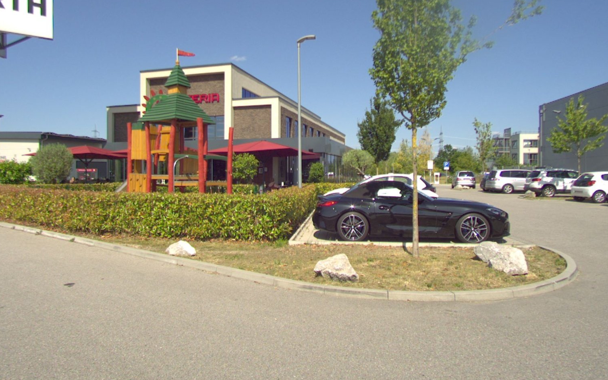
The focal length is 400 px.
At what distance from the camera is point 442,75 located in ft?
21.1

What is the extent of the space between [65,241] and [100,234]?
822mm

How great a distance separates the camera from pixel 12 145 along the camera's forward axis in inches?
1530

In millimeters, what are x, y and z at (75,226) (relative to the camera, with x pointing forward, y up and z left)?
(9613, -871, 5616)

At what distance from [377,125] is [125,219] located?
57.3 feet

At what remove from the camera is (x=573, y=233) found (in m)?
10.1

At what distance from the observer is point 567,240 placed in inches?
362

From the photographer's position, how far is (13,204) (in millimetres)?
12385

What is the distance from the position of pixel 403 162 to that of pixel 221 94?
50.5 meters

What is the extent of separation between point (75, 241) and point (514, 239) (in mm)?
9890

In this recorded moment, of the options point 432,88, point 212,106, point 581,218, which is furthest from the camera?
point 212,106

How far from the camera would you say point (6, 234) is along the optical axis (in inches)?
417

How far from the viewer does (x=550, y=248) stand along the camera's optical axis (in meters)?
7.79

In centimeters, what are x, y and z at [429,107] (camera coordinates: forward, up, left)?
(673, 133, -207)

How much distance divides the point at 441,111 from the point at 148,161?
955cm

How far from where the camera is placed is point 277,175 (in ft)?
93.1

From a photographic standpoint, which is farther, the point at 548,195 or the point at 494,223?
the point at 548,195

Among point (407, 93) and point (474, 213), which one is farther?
point (474, 213)

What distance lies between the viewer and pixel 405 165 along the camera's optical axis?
73.6 metres

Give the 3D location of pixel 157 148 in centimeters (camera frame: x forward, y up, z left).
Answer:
(1464, 149, 547)

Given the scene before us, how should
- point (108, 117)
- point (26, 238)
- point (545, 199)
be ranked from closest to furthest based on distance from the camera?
point (26, 238), point (545, 199), point (108, 117)

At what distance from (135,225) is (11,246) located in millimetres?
2646

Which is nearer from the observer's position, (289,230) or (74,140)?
(289,230)
